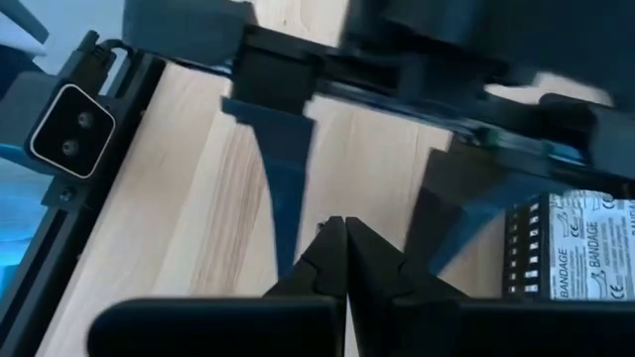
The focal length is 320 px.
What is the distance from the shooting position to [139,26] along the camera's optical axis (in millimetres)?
85

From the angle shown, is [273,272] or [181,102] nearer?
[273,272]

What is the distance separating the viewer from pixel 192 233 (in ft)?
0.646

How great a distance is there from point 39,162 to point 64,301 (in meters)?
0.082

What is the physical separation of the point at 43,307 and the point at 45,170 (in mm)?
78

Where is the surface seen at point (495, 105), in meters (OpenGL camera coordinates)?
(0.062, 0.025, -0.111)

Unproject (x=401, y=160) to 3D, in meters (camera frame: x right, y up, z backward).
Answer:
(0.058, 0.012, -0.219)

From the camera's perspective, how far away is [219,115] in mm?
224

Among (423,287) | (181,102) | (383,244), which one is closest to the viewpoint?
(423,287)

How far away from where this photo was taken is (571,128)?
108mm

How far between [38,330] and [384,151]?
0.752 ft

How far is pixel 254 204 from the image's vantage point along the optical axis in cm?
20.4

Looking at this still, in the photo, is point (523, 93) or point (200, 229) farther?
point (523, 93)

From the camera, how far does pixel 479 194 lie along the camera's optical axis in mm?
119

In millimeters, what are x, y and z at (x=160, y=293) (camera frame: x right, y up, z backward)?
(-90, -67, -185)

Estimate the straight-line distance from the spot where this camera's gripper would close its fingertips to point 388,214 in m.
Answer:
0.103

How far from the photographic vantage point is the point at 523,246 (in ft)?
0.558

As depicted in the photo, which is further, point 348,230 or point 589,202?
point 589,202

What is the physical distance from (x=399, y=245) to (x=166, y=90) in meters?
0.193

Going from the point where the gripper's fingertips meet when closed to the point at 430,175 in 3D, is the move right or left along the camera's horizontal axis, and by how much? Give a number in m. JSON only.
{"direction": "right", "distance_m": 0.044}

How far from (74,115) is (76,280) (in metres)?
0.095

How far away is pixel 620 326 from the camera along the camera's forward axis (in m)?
0.035

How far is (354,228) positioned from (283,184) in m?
0.034

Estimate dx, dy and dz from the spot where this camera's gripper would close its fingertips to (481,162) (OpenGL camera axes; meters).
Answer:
(0.052, 0.025, -0.011)

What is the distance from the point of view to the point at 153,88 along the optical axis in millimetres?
231

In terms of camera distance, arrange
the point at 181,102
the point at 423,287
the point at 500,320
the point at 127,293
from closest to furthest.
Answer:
1. the point at 500,320
2. the point at 423,287
3. the point at 127,293
4. the point at 181,102

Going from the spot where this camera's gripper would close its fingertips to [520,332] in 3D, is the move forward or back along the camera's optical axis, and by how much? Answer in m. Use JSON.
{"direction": "back", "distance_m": 0.075}
